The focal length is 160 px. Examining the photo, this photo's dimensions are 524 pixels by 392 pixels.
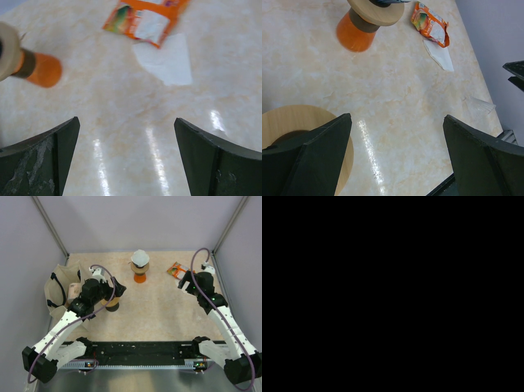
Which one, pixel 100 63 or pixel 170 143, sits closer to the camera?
pixel 170 143

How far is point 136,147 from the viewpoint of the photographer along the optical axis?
1.135 feet

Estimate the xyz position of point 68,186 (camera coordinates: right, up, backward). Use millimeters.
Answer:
(-152, -212, -385)

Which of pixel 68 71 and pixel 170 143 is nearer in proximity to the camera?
pixel 170 143

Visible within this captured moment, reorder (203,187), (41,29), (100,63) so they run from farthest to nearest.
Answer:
(41,29) > (100,63) > (203,187)

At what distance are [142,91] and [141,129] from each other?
83mm

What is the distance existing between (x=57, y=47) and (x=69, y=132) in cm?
39.2

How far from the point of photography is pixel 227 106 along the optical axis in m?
0.303

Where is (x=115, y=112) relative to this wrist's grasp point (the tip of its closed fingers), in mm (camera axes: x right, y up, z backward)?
(-30, -11, -219)

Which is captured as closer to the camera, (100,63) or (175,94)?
(175,94)

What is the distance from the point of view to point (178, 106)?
0.329m

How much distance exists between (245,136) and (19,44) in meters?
0.450

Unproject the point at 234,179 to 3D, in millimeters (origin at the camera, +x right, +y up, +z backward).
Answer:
(43, -33, -66)

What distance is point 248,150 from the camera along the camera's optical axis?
78 millimetres

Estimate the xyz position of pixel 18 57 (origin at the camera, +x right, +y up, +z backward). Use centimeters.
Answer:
(-20.9, 7.8, -29.4)

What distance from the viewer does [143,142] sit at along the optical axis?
342 mm

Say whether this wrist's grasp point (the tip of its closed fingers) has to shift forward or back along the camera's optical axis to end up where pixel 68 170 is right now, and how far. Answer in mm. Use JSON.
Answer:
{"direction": "back", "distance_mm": 27}

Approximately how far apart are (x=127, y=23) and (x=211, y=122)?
0.892 feet

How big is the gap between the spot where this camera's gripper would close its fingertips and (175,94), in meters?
0.210

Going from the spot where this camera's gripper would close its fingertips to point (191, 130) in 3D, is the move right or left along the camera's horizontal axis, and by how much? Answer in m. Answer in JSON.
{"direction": "right", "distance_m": 0.045}

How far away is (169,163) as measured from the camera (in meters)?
0.323

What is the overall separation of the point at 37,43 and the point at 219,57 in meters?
0.478

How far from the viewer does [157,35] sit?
322mm

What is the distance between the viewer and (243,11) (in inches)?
12.29

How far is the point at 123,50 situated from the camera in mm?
380

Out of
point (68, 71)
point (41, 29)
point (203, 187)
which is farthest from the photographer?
point (41, 29)

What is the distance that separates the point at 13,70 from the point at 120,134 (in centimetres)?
24.7
